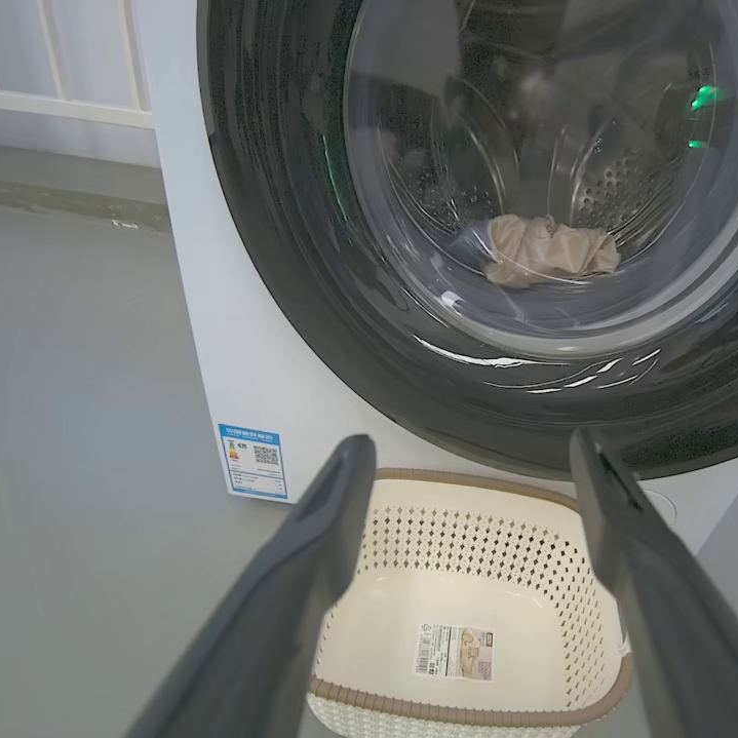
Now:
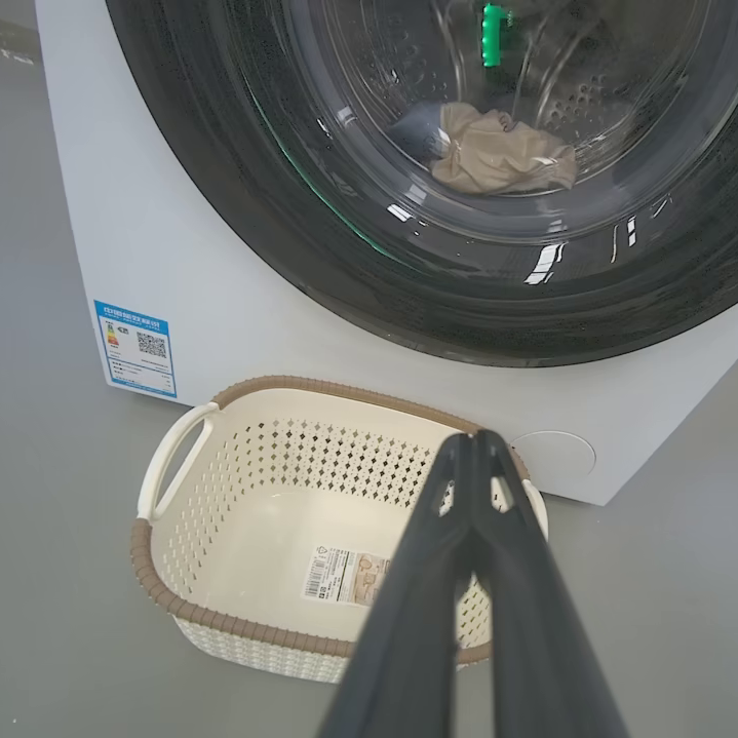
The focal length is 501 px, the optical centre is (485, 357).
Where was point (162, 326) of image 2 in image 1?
[275, 438]
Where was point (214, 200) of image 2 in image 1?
[314, 332]
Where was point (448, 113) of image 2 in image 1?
[495, 226]
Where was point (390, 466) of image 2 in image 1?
[479, 541]
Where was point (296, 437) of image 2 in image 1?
[393, 523]
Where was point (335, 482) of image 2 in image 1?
[430, 561]
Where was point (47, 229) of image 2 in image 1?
[165, 363]
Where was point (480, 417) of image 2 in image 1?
[558, 485]
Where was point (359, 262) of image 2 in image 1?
[435, 364]
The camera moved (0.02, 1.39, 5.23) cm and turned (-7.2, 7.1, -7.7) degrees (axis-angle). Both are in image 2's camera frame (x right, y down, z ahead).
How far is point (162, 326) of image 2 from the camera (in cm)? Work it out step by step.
Match in image 1: (275, 438)
Lens distortion: small
With the camera's turn undone = (275, 438) rotated by (7.2, -7.1, 7.7) degrees = (195, 343)
Disparity in x = 195 - 162 = 33 px
Pixels from centre = 195 - 485 = -290 px
Depth = (focal length * move right - pixels from centre * move ahead) / disparity = (501 * 0.02 - (-290) * 5.23) / 33 = (10.02 - (-1516.7)) / 33 = 1526.72 / 33 = 46.3 cm
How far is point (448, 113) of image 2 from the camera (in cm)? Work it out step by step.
Match in image 1: (495, 226)
Lens distortion: small
With the camera's turn undone = (495, 226) rotated by (7.2, -7.1, 7.7) degrees = (455, 154)
Disparity in y = 154 - 113 = 41 px
Pixels from centre = 154 - 357 = -203 px
Depth = (focal length * move down - pixels from centre * move ahead) / disparity = (501 * 1.39 - (-203) * 5.23) / 41 = (696.39 - (-1061.69)) / 41 = 1758.08 / 41 = 42.9 cm
